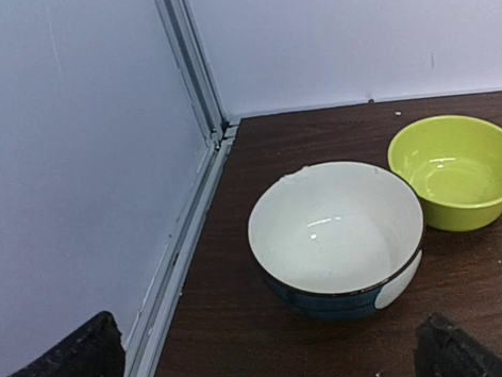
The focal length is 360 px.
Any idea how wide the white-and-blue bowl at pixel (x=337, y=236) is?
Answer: Somewhere near 106 mm.
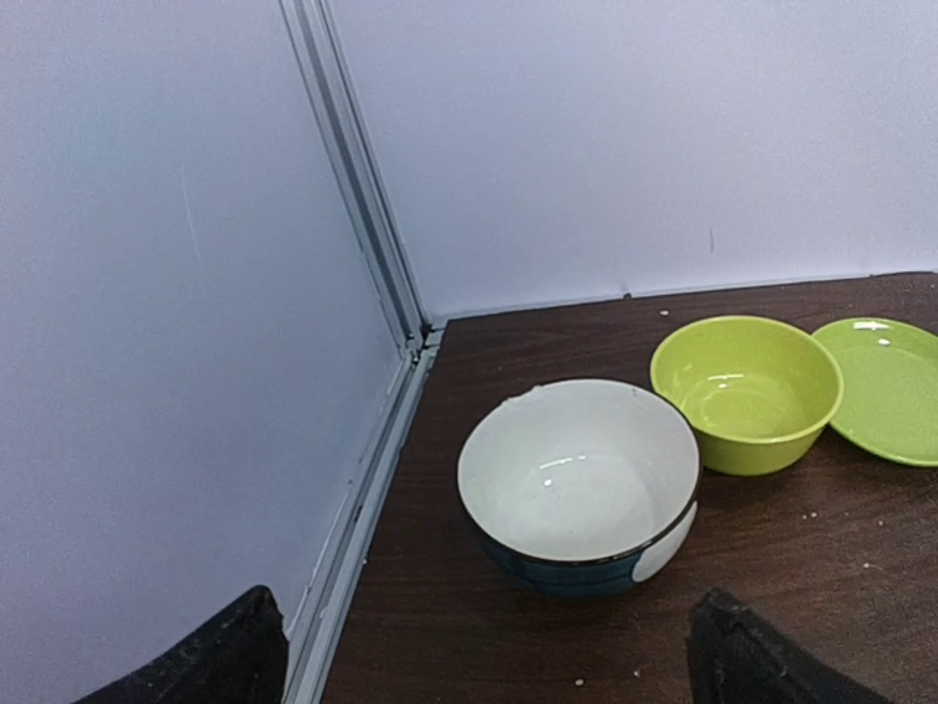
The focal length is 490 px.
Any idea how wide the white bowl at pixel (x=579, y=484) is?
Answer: Somewhere near 104 mm.
